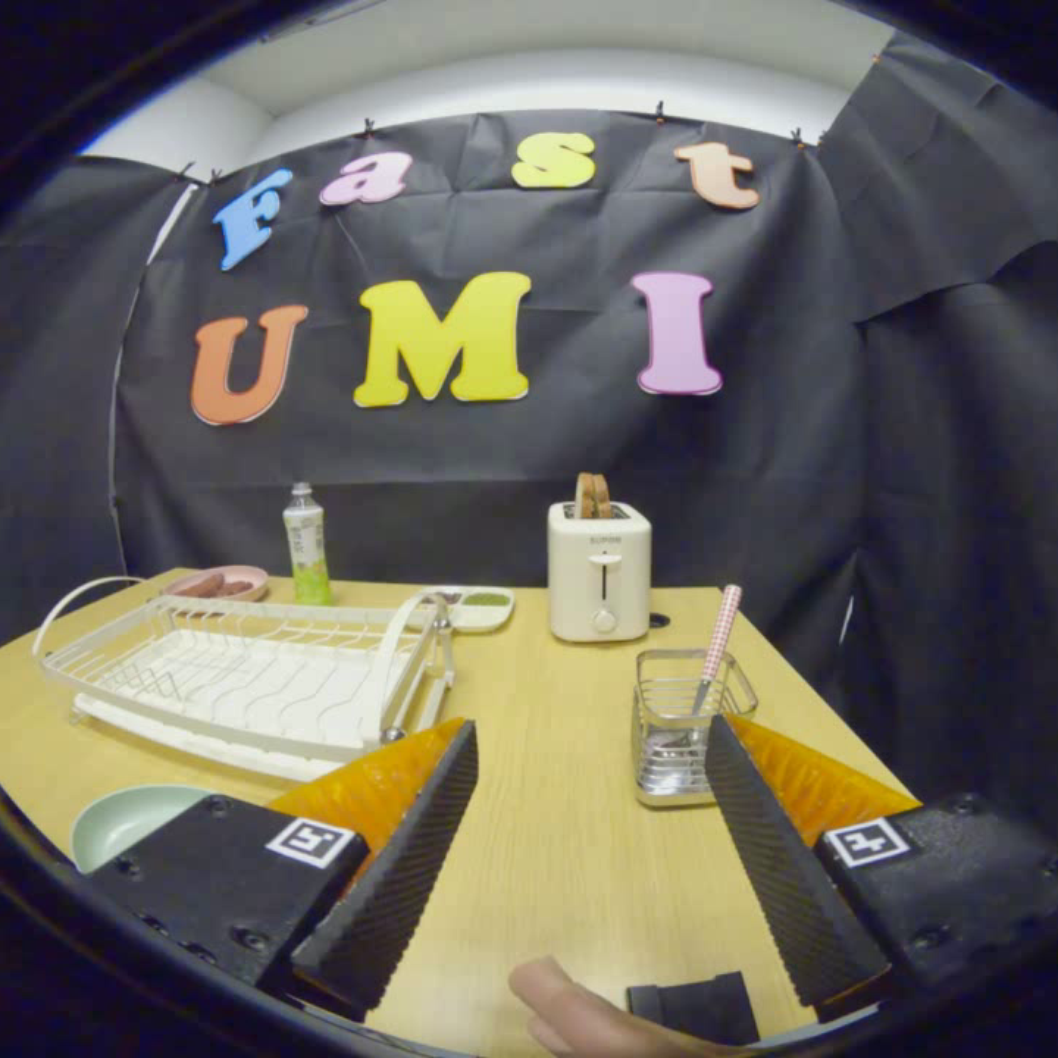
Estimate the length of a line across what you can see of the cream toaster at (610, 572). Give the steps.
Physical size ≈ 12.5 cm
Edges: (548, 572), (650, 572)
Size in the image = 650 − 548 = 102 px
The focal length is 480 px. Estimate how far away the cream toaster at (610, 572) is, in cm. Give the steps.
Depth = focal length × physical size / size in the image = 480 × 12.5 / 102 = 58.8 cm
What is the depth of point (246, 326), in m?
0.731
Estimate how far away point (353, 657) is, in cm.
47.7
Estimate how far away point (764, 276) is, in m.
0.865
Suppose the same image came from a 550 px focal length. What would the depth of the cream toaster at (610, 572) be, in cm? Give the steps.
Depth = focal length × physical size / size in the image = 550 × 12.5 / 102 = 67.4 cm
